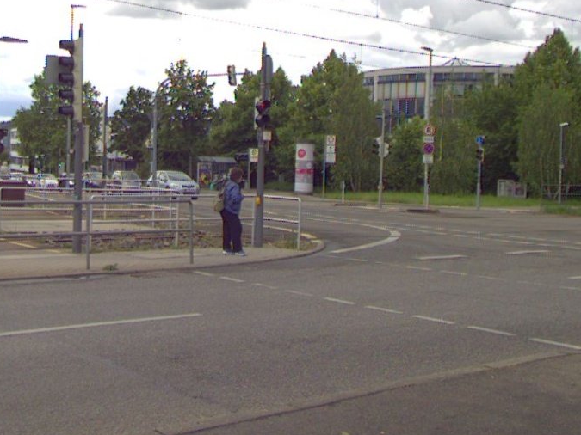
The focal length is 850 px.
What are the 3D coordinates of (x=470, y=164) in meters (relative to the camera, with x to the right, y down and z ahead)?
(11.46, -3.42, 59.29)

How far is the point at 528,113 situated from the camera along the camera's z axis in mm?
60020

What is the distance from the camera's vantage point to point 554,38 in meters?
71.8

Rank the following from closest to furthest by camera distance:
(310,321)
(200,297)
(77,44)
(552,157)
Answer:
(310,321) → (200,297) → (77,44) → (552,157)

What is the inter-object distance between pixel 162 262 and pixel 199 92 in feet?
207

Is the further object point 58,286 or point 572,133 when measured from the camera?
point 572,133

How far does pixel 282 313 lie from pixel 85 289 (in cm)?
245

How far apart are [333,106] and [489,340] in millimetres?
56835

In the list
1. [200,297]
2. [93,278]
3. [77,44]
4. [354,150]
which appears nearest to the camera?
[200,297]

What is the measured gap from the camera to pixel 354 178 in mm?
64993

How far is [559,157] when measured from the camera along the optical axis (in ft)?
192

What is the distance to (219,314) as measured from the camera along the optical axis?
873 cm

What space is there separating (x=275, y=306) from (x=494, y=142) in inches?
2437

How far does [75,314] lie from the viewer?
825cm

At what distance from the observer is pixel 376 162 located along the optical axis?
208 feet

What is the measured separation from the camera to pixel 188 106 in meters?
74.5

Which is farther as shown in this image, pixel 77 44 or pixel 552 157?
pixel 552 157

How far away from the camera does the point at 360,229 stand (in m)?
22.4

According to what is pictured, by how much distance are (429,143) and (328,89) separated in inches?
697

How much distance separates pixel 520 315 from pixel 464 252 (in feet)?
23.9

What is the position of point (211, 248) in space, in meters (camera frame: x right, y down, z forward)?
(-1.43, 0.53, 15.19)

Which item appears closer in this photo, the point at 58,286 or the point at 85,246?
the point at 58,286

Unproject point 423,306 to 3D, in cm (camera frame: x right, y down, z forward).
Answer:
(141, 94, 989)
